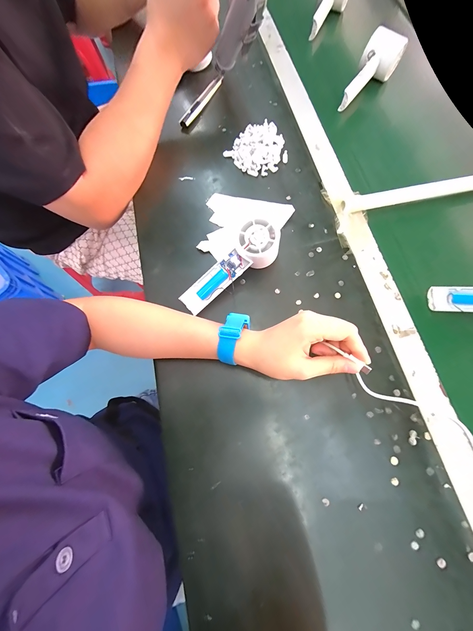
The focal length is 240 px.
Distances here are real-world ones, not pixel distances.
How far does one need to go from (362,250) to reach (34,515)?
0.432 meters

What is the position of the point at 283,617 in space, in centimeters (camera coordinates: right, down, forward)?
(4.8, 30.4, 24.0)

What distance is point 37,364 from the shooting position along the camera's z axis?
0.678 feet

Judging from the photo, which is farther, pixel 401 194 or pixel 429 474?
pixel 401 194

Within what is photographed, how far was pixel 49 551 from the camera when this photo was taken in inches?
6.27

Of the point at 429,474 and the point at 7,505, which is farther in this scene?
the point at 429,474

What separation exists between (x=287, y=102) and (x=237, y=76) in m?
0.126

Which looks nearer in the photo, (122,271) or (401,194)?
(401,194)

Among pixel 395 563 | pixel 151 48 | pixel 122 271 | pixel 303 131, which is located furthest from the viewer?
pixel 122 271

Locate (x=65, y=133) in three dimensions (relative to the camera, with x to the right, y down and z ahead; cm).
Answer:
(-20.9, -22.3, 29.1)

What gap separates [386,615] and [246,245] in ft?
1.375

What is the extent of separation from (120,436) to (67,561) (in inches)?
9.47

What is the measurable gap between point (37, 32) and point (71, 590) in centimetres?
71.8

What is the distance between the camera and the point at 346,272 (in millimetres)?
337

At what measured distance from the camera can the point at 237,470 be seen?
274 millimetres

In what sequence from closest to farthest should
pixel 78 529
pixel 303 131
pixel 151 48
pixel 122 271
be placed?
pixel 78 529
pixel 151 48
pixel 303 131
pixel 122 271

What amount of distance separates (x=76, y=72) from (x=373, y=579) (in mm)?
986

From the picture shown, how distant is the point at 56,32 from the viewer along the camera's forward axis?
0.418 metres

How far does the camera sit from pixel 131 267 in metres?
0.579

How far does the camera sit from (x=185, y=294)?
324mm

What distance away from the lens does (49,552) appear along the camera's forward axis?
6.25 inches

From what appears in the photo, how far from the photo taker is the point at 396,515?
0.843 feet

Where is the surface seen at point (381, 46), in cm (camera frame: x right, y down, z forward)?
(25.3, -47.1, 41.6)
